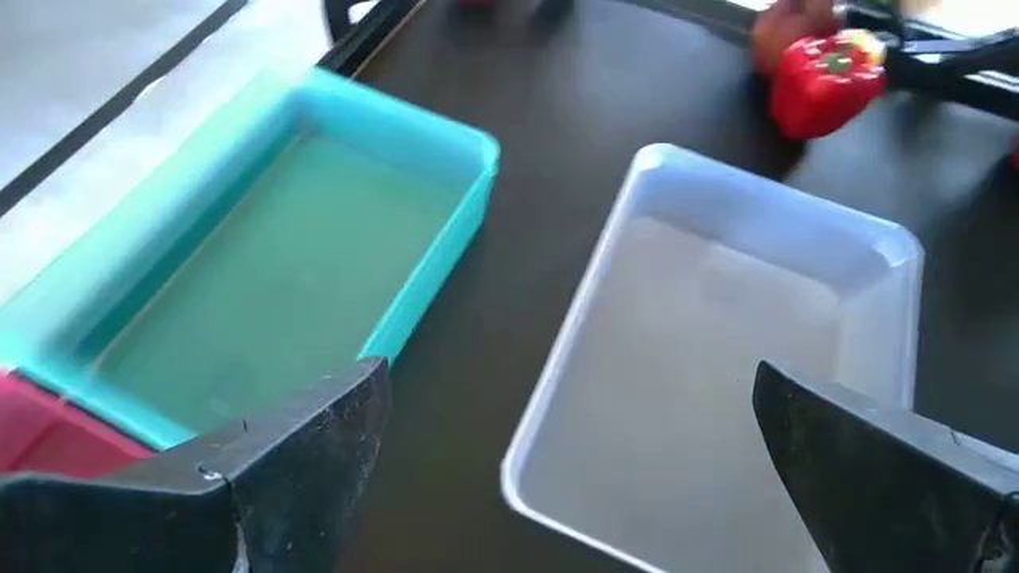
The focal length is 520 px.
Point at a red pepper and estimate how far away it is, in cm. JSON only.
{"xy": [830, 77], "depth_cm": 39.3}
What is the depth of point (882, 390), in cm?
31.1
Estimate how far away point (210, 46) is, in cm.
161.2
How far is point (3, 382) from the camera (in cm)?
25.4
